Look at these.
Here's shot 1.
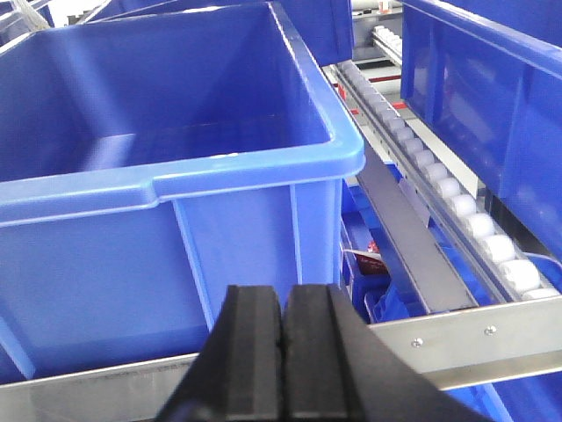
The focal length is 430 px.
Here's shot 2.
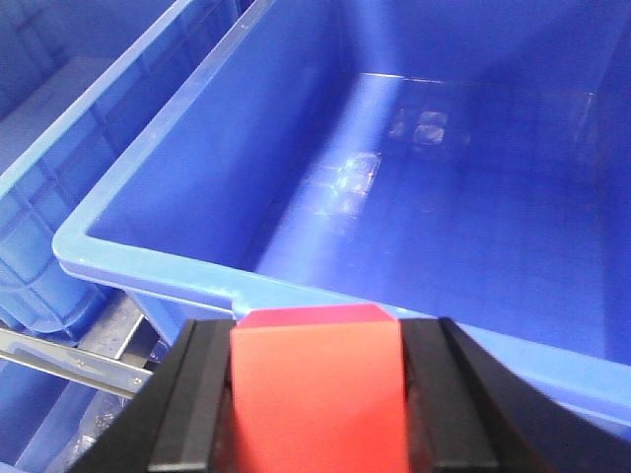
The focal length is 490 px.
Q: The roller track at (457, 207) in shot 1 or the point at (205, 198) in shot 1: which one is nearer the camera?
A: The nearer one is the point at (205, 198) in shot 1.
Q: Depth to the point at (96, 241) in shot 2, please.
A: Roughly 25.2 centimetres.
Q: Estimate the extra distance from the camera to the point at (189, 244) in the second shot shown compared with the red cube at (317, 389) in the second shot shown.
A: I'd say 27.4 centimetres.
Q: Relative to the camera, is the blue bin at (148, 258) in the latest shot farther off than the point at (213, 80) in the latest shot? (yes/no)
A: no
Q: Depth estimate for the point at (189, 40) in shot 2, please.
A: 47.4 centimetres from the camera.
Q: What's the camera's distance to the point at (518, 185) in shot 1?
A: It's roughly 43.6 centimetres from the lens.
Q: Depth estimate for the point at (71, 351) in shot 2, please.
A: 38.2 centimetres or so.
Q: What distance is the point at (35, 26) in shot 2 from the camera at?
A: It's about 65.1 centimetres away.
